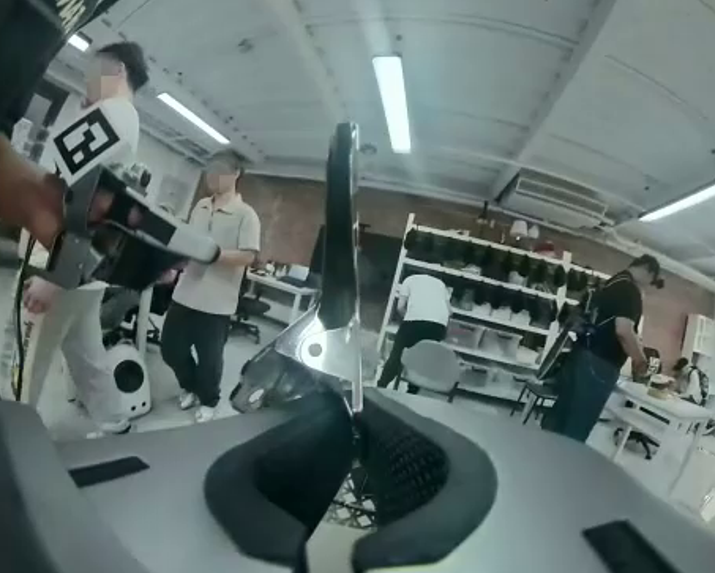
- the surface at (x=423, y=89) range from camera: 1.700 metres.
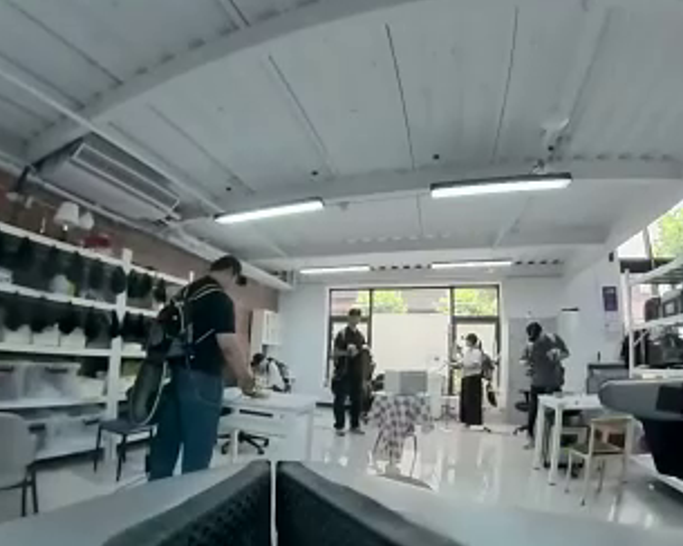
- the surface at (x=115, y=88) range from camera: 1.903 metres.
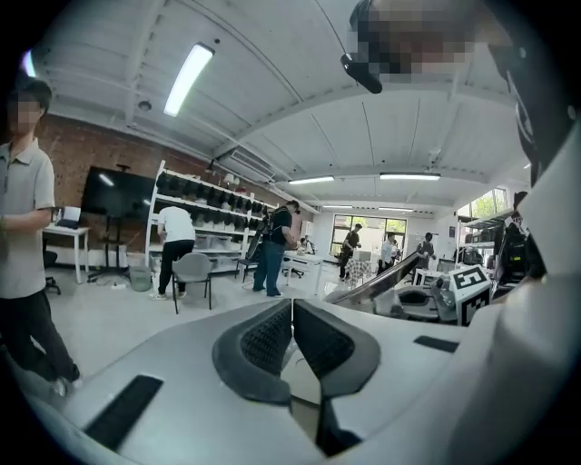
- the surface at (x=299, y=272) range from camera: 3.671 metres.
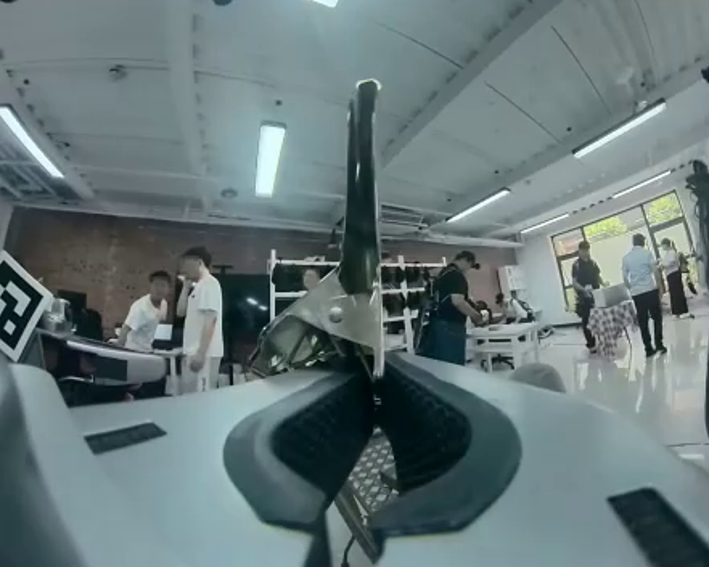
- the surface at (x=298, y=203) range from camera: 3.718 metres.
